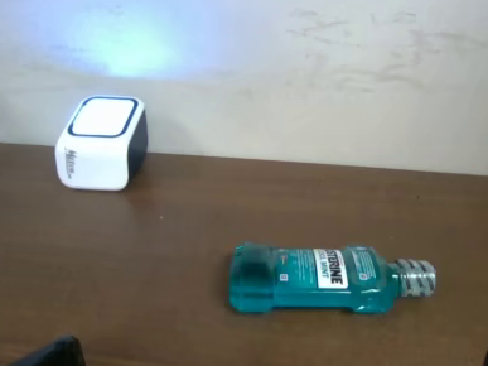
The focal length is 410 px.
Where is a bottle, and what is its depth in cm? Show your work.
Pixel: (280, 278)
Opposite edges: (231, 277), (435, 277)
Span in the image = 435 − 231 = 204 px
True span ≈ 17.4 cm
Distance = focal length × true span ÷ span in the image = 410 × 17.4 ÷ 204 = 35.0 cm
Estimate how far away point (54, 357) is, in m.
0.083
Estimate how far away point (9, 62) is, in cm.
58.7
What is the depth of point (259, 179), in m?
0.567
